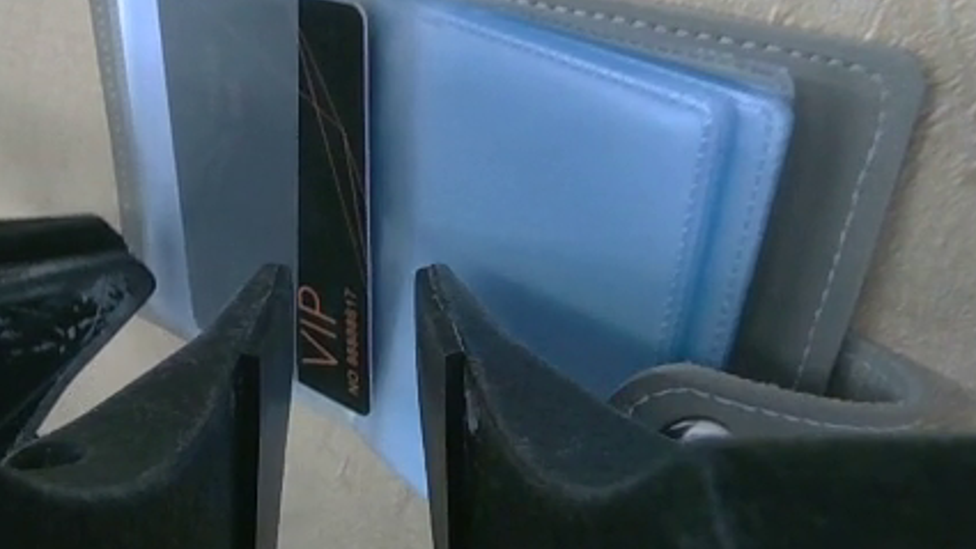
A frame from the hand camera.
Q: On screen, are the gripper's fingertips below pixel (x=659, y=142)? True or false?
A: True
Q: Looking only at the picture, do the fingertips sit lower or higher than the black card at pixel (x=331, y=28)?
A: Lower
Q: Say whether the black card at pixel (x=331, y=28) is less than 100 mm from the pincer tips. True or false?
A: True
